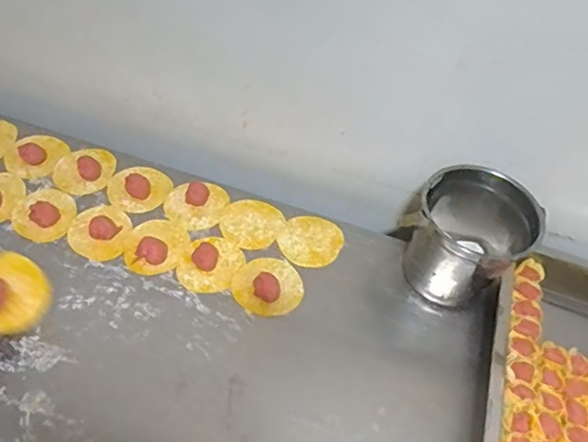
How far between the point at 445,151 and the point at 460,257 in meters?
0.15

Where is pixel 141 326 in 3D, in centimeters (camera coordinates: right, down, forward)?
(-18.2, 12.5, 61.8)

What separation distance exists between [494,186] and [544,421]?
0.26 metres

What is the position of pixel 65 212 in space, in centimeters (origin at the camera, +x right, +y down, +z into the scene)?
(-30.8, -1.1, 69.6)

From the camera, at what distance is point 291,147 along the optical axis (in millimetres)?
732

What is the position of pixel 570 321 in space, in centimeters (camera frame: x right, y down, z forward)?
(42.1, 15.5, 85.6)

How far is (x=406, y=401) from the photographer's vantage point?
60.7 centimetres

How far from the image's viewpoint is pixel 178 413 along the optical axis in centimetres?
56.1

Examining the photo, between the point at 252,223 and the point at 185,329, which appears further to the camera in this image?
the point at 252,223

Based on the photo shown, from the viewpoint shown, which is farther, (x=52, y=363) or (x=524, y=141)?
(x=524, y=141)

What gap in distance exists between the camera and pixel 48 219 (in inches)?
26.87

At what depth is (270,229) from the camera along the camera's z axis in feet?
2.38

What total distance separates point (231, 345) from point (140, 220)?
0.22m

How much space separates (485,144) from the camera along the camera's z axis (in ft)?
2.27

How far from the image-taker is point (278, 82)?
2.194 feet

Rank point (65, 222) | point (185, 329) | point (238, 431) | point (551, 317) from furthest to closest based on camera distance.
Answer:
1. point (551, 317)
2. point (65, 222)
3. point (185, 329)
4. point (238, 431)

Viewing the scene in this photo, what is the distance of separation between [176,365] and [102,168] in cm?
32.0

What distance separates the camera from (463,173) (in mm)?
648

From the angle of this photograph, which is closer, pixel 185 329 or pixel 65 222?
pixel 185 329

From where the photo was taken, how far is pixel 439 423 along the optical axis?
59.8cm

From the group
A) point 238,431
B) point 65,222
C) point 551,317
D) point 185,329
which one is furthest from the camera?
point 551,317

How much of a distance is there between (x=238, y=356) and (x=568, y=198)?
0.45 meters

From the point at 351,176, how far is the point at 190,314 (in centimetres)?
29.6
